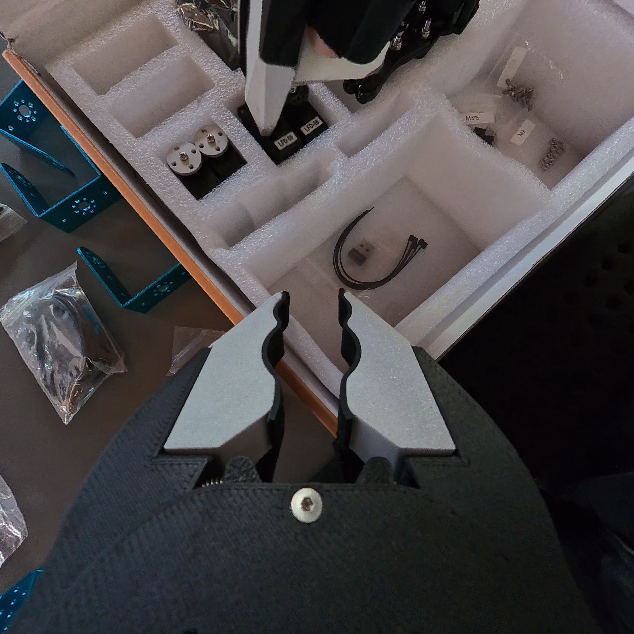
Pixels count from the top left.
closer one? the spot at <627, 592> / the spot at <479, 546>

Should be the spot at <479, 546>.

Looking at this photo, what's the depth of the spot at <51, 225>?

0.222 m.

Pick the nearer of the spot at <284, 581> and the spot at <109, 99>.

That's the spot at <284, 581>.

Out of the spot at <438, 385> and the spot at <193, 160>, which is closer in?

The spot at <438, 385> sits closer.

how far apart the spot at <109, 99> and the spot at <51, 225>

About 0.126 m, straight-line.

